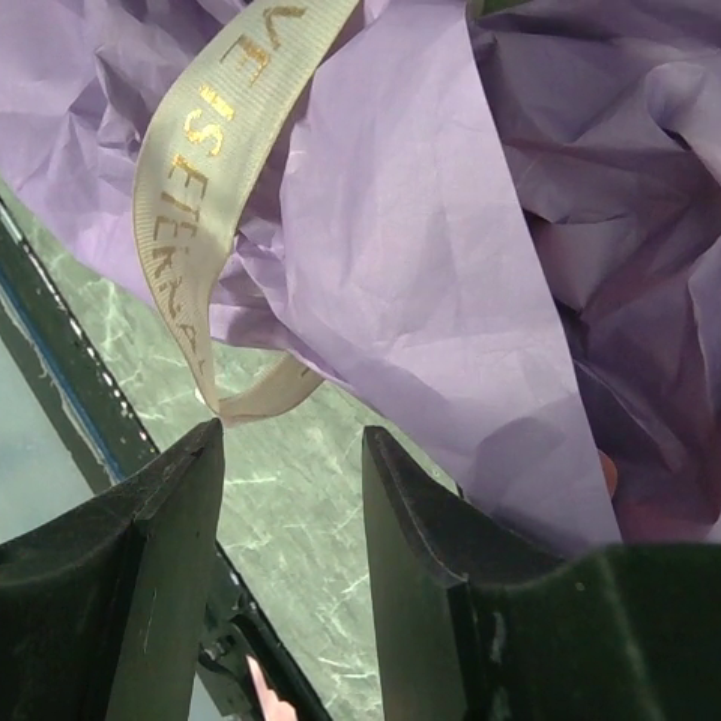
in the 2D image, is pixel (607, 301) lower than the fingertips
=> No
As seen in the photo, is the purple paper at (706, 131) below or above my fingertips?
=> Above
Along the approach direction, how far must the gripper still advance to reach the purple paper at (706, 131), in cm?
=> 1.3 centimeters
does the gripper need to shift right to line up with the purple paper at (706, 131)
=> Yes
